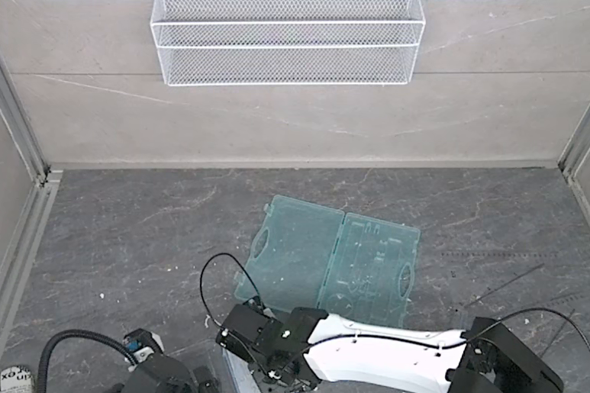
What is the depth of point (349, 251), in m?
1.085
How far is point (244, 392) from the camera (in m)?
0.891
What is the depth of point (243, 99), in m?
1.138
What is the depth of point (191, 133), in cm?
120.0
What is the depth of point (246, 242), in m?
1.098
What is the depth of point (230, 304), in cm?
101.2
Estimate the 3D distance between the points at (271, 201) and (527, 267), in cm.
51.5
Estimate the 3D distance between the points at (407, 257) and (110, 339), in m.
0.593
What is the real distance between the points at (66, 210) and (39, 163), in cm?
15.8
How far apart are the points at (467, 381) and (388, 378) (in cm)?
9.9
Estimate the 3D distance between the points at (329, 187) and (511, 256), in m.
0.389
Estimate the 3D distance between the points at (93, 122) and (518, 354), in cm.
95.7
